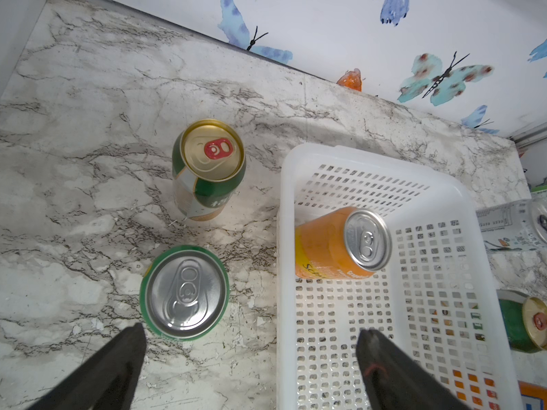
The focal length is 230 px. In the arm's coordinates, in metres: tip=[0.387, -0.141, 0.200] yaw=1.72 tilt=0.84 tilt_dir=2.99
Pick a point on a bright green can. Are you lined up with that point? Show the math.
Bright green can: pixel (207, 150)
Spot straight below the gripper: (218, 320)
Gap right in the picture ≈ -0.015 m
Gap up in the picture ≈ 0.121 m
Picture right, in the arm's axes = (cos(yaw), sin(yaw)) = (cos(1.72), sin(1.72)) = (-0.149, 0.989)
Picture up, in the arm's axes = (-sin(yaw), cos(yaw)) = (-0.989, -0.149)
Move = gap right * picture right + gap up * picture up = -0.015 * (-0.149, 0.989) + 0.121 * (-0.989, -0.149) = (-0.117, -0.033) m
Target = tip + move = (0.387, -0.141) + (-0.117, -0.033) = (0.270, -0.174) m
Distance to move = sqrt((-0.117)^2 + (-0.033)^2) = 0.122 m
Lined up (within 0.02 m)? 0.122 >= 0.02, so no
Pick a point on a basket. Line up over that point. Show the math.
Basket: pixel (428, 301)
Spot straight below the gripper: (218, 320)
Gap right in the picture ≈ 0.286 m
Gap up in the picture ≈ 0.006 m
Picture right, in the arm's axes = (cos(yaw), sin(yaw)) = (cos(1.72), sin(1.72)) = (-0.149, 0.989)
Picture up, in the arm's axes = (-sin(yaw), cos(yaw)) = (-0.989, -0.149)
Move = gap right * picture right + gap up * picture up = 0.286 * (-0.149, 0.989) + 0.006 * (-0.989, -0.149) = (-0.049, 0.282) m
Target = tip + move = (0.387, -0.141) + (-0.049, 0.282) = (0.338, 0.141) m
Distance to move = sqrt((-0.049)^2 + 0.282^2) = 0.286 m
Lined up already (within 0.02 m)? 0.286 >= 0.02, so no
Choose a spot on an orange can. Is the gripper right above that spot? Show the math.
Orange can: pixel (344, 241)
Spot straight below the gripper: (218, 320)
Gap right in the picture ≈ 0.103 m
Gap up in the picture ≈ 0.055 m
Picture right, in the arm's axes = (cos(yaw), sin(yaw)) = (cos(1.72), sin(1.72)) = (-0.149, 0.989)
Picture up, in the arm's axes = (-sin(yaw), cos(yaw)) = (-0.989, -0.149)
Move = gap right * picture right + gap up * picture up = 0.103 * (-0.149, 0.989) + 0.055 * (-0.989, -0.149) = (-0.070, 0.094) m
Target = tip + move = (0.387, -0.141) + (-0.070, 0.094) = (0.317, -0.047) m
Distance to move = sqrt((-0.070)^2 + 0.094^2) = 0.117 m
Lined up (within 0.02 m)? 0.117 >= 0.02, so no
